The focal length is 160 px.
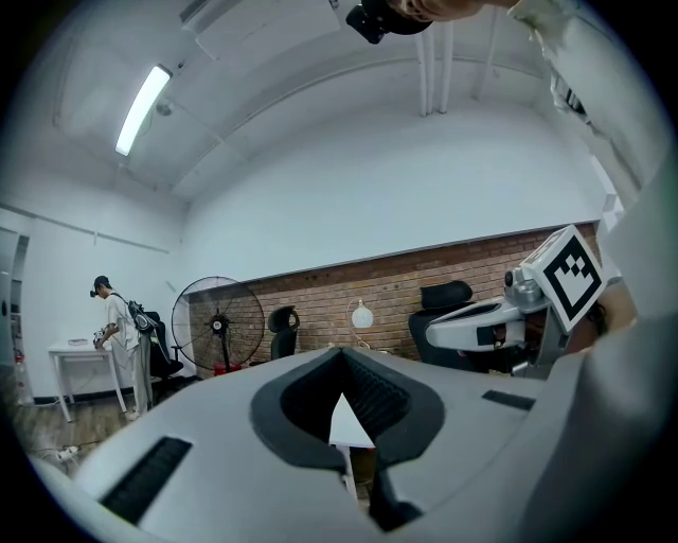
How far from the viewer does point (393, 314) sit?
3.721 feet

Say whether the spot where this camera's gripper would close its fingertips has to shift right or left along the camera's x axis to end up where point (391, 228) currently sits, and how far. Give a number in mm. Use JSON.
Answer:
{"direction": "right", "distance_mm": 341}

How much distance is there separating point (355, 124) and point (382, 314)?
184.0 centimetres

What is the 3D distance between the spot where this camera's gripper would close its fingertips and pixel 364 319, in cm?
86.1

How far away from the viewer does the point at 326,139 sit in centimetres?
136.3

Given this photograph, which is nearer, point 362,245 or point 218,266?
point 362,245

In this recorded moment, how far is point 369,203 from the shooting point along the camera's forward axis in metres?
1.150

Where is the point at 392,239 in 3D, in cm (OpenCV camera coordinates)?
(35.1, -22.3, 106.9)

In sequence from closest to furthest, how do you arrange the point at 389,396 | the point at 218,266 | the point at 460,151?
the point at 389,396 → the point at 460,151 → the point at 218,266

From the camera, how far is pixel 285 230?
134.9 centimetres

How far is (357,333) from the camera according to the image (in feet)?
3.906

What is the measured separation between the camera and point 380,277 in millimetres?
1197

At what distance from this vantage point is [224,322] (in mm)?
1158

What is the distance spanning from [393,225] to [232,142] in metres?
2.172

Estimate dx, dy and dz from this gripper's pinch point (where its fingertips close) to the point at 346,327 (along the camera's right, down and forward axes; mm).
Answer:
(31, 391, 1112)

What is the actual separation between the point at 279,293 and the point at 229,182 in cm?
176.3

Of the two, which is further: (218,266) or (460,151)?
(218,266)

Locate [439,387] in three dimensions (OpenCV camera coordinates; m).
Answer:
(0.043, 0.051, 0.054)

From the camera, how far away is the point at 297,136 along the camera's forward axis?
1502mm

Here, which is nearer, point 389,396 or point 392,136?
point 389,396

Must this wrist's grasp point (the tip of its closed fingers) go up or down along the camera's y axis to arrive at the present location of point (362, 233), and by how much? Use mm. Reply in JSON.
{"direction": "up", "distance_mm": 325}

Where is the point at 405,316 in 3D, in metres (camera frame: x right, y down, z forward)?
(0.466, 0.335, 1.107)

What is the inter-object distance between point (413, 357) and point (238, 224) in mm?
2122

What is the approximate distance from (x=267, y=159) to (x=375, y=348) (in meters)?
2.299

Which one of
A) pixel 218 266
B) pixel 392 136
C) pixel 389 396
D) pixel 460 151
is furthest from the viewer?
pixel 218 266

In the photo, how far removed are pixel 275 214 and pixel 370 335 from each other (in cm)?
135.6

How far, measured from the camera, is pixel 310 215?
128.8cm
